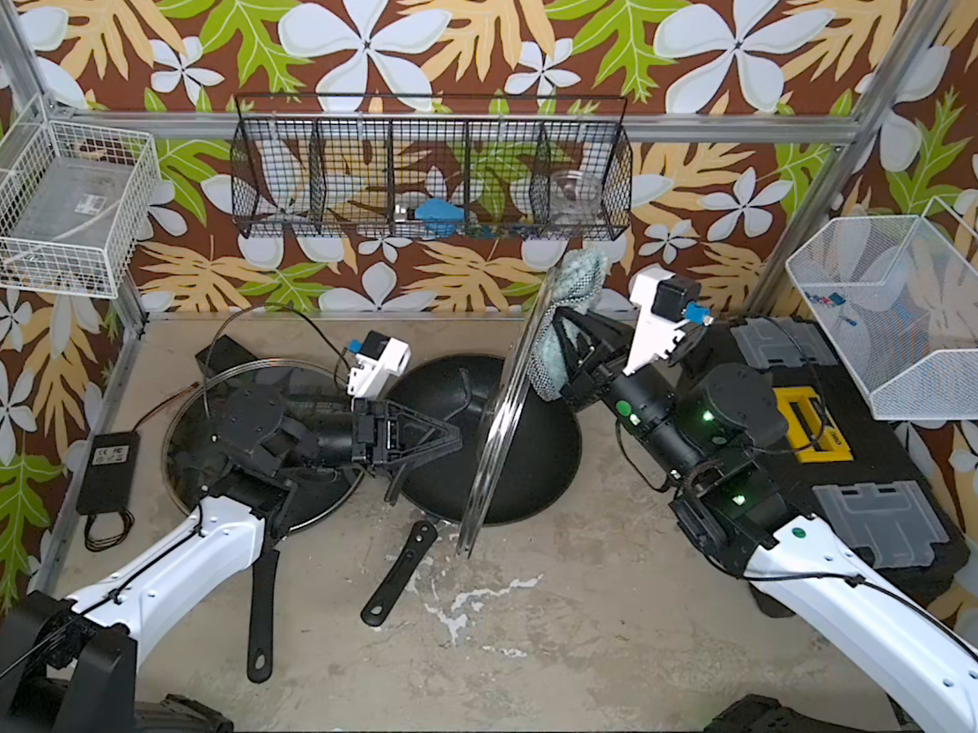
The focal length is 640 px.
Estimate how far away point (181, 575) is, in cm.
51.1
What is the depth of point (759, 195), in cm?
106.9
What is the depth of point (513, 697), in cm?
81.6
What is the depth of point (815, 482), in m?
0.80
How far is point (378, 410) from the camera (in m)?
0.63
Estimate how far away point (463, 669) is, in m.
0.84
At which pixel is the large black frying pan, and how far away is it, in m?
(273, 438), 0.580 m
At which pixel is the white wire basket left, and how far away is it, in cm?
(65, 209), 87.3 cm
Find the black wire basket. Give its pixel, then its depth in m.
(397, 169), 0.993 m
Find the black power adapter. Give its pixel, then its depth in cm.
(110, 475), 100.0 cm
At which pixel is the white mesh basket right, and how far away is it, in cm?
(930, 324), 83.4 cm
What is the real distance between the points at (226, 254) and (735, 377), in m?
0.90
